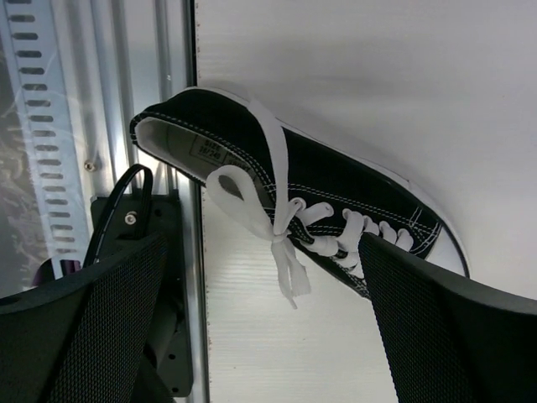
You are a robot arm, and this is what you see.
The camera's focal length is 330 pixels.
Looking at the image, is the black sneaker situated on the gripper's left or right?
Right.
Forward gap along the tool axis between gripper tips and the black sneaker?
That'd be 3.9 centimetres.
